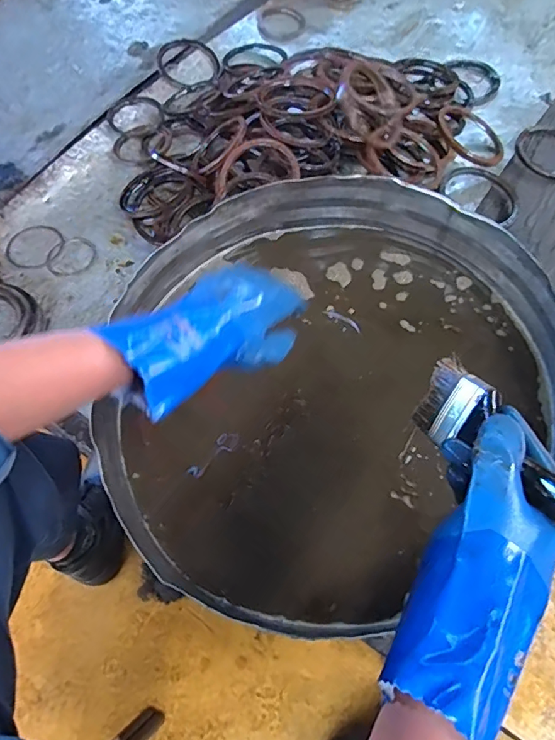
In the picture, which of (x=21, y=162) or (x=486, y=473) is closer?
(x=486, y=473)

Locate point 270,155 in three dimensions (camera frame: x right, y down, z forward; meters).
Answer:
(-0.014, -0.463, 1.018)

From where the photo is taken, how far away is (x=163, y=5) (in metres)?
1.521

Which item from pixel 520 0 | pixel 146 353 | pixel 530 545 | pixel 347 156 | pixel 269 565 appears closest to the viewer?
pixel 530 545

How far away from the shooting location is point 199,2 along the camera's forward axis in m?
1.522

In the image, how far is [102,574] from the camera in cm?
77.2

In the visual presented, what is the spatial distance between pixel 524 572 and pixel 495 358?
0.365 m

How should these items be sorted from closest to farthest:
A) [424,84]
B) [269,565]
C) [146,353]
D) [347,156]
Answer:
[146,353] → [269,565] → [347,156] → [424,84]

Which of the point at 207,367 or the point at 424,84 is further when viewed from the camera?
the point at 424,84

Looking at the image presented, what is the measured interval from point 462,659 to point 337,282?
1.651 ft

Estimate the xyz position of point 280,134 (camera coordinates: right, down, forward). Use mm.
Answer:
(6, -534, 1070)

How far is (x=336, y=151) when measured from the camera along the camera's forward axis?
3.459 ft

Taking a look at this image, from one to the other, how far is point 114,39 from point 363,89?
2.772 feet

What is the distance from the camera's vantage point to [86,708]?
0.725 m

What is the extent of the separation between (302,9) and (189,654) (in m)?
1.753

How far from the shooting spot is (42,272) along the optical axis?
3.412ft

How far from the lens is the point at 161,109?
1211 millimetres

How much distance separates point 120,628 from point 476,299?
744mm

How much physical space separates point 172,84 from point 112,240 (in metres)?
0.521

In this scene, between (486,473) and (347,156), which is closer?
(486,473)

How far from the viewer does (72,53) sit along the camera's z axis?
1437 mm

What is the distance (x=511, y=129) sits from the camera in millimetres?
1171

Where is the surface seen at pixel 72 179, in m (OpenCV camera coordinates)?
(-0.492, -0.457, 1.127)
